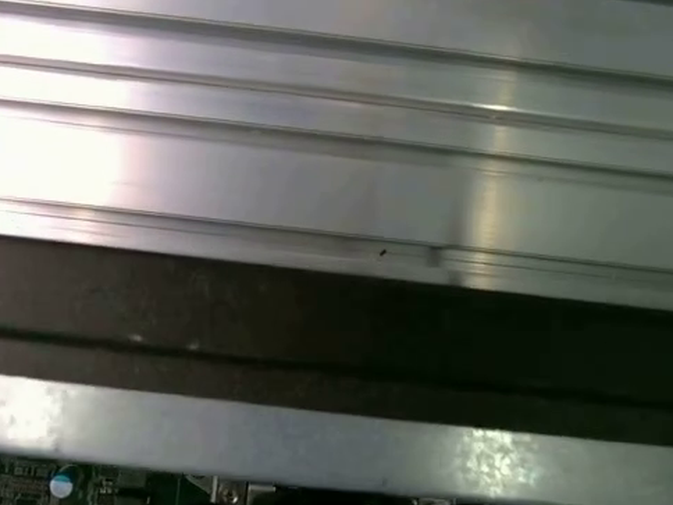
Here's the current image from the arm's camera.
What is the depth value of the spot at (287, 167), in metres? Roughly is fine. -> ~0.22 m
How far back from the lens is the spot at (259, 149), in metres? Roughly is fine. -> ~0.22 m
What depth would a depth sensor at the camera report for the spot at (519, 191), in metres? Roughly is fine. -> ~0.22 m
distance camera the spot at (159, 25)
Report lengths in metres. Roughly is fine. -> ~0.21 m
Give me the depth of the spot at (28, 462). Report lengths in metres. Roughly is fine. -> ~0.19 m
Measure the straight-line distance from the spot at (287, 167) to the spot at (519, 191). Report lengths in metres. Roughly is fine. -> ~0.09 m
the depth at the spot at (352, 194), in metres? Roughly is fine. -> ~0.22 m
